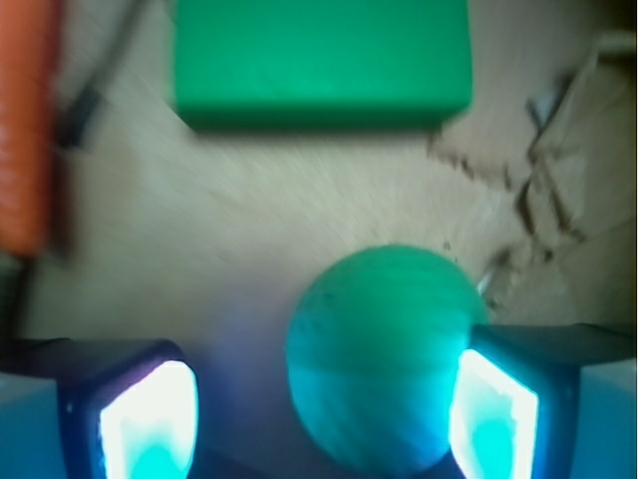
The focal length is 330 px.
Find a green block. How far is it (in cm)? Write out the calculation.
Location: (262, 64)
Edge pixels: (174, 64), (471, 64)
Apparent size = 471 - 174 = 297 px
Actual size ≈ 5.9 cm
Depth = focal length * actual size / apparent size = 330 * 5.9 / 297 = 6.6 cm
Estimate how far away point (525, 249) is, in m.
0.076
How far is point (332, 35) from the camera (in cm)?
6.4
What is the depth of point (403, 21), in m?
0.064
